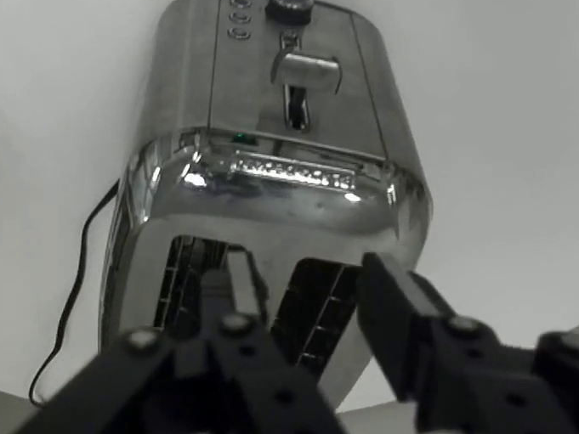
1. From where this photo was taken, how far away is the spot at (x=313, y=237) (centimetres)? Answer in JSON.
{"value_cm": 27.4}
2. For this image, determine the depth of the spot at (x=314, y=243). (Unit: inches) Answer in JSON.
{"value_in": 10.8}
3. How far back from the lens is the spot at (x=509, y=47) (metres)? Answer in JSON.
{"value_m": 0.445}
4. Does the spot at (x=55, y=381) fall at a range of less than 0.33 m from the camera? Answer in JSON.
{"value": false}
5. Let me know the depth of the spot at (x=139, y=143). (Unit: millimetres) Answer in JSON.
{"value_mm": 285}
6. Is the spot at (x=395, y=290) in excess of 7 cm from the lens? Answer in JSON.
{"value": true}
